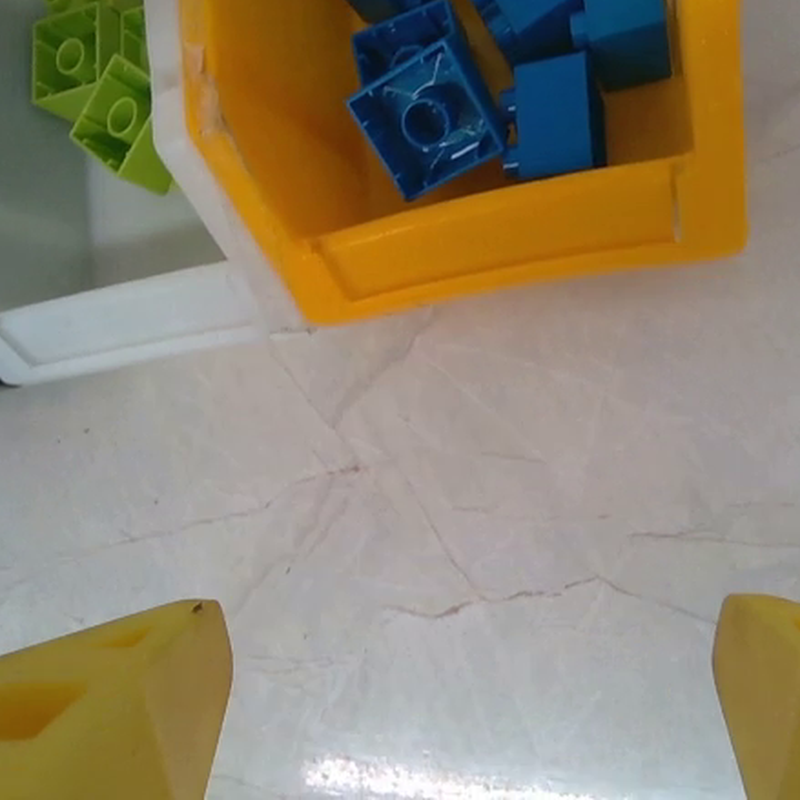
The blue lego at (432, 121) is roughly 33 mm across.
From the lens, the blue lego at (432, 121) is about 192 mm away.
